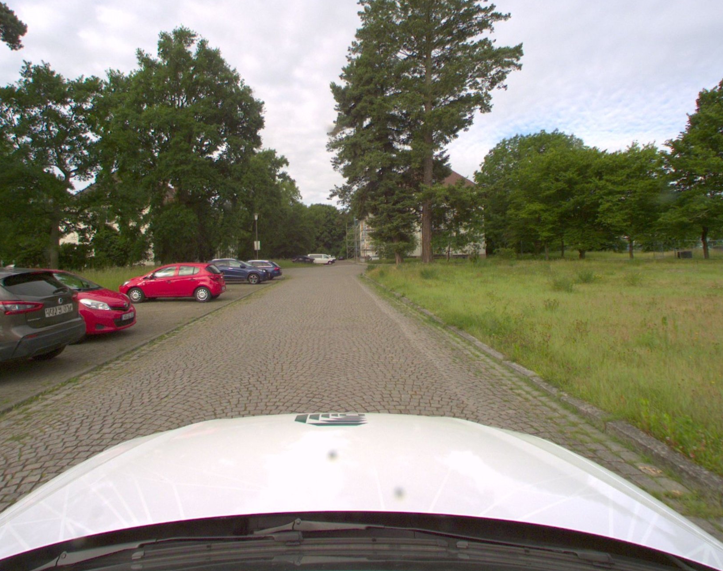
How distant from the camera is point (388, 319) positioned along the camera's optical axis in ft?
34.3

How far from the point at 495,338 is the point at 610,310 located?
4693 millimetres

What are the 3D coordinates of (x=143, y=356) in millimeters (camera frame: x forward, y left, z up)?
(7330, 3862, -1225)

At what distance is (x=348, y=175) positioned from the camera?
128 ft

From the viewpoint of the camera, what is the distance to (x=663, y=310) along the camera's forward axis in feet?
34.4

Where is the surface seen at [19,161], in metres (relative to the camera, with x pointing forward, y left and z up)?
(26.84, 23.49, 8.33)

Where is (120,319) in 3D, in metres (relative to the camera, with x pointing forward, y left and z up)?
(8.57, 5.03, -0.69)

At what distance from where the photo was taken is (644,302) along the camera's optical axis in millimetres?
11852

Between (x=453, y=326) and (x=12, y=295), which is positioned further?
(x=453, y=326)

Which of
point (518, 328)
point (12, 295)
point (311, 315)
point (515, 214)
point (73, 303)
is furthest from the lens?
point (515, 214)

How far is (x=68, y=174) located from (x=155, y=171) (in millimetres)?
9738

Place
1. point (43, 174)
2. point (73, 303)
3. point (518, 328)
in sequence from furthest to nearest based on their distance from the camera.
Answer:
point (43, 174)
point (518, 328)
point (73, 303)

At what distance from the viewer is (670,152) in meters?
32.2

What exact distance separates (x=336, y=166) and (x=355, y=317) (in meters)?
33.6

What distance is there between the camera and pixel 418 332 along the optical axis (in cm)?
872

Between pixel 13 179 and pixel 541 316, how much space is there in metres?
36.2

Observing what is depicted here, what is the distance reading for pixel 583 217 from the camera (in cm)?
4491

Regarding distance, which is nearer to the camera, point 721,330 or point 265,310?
point 721,330

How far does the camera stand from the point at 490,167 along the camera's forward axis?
6000 cm

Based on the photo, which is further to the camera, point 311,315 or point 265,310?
point 265,310

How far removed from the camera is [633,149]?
38.3m

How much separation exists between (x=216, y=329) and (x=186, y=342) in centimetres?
132

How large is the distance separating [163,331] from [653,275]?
2065 cm
